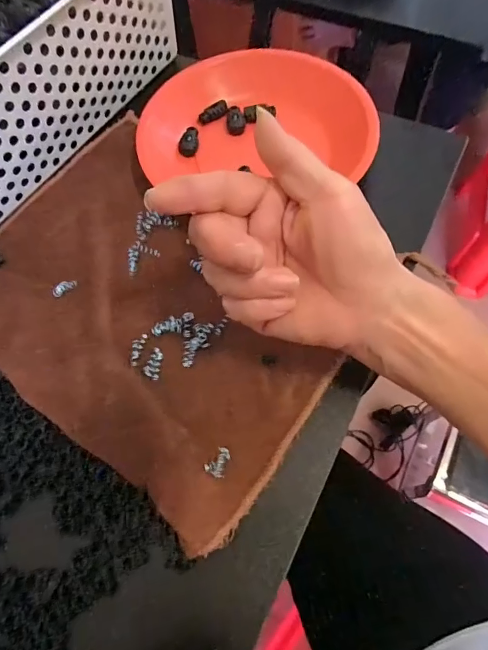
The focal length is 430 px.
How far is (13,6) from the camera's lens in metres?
0.401

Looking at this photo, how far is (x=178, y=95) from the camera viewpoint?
14.95 inches

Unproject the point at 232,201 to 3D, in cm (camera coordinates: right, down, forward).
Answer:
(-0.6, -6.4, 22.2)

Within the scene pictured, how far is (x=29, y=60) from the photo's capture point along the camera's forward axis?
0.299 meters

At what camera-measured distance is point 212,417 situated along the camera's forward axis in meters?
0.285

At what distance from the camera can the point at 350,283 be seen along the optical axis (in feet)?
0.721

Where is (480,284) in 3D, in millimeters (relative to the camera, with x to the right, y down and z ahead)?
(597, -102, 1085)

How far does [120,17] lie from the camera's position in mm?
346

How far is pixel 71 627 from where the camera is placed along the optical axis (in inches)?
9.51

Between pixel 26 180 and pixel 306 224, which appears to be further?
pixel 26 180

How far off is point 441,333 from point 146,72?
1.169 feet

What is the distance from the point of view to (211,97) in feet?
1.271

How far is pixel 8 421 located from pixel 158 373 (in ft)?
0.345

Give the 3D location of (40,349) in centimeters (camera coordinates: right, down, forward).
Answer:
(-13.9, 1.7, 29.3)

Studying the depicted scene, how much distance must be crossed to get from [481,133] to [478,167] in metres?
0.077

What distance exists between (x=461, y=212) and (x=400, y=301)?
106.3 centimetres

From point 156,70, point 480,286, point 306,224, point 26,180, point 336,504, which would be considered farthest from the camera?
point 480,286

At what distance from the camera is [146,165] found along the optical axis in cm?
34.8

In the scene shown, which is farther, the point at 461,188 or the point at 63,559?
the point at 461,188

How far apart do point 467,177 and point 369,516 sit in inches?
36.40

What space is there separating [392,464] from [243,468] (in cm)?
77.5

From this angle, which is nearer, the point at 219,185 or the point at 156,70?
the point at 219,185

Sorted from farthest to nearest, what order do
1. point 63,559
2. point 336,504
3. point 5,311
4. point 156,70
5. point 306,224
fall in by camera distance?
1. point 336,504
2. point 156,70
3. point 5,311
4. point 63,559
5. point 306,224
